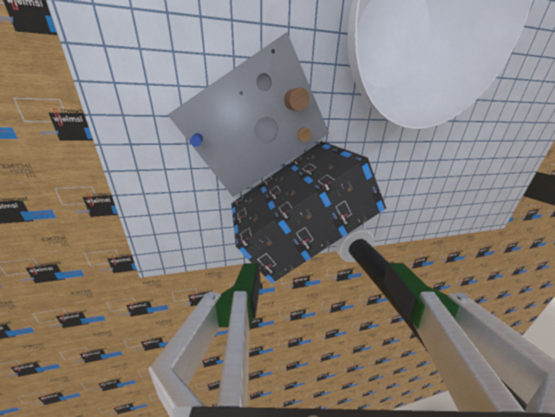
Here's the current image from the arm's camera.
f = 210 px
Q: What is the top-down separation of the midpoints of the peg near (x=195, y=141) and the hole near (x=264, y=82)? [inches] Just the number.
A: 5
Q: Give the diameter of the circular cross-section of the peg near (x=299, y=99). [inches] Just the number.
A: 1
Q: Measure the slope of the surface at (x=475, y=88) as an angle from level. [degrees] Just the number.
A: 76
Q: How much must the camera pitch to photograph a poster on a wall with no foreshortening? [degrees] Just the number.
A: 61
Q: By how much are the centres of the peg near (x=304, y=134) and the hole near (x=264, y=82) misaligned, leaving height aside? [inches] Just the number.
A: 4
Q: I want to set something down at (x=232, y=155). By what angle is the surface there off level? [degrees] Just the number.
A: 0
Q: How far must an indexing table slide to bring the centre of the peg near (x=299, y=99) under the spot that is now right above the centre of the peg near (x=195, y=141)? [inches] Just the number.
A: 6
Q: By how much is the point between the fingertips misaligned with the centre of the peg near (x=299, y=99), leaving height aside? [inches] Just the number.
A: 5
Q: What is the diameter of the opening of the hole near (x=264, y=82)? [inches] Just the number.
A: 1
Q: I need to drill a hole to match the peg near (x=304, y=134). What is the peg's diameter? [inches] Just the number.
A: 1
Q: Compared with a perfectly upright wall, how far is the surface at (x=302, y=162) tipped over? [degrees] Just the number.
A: 0
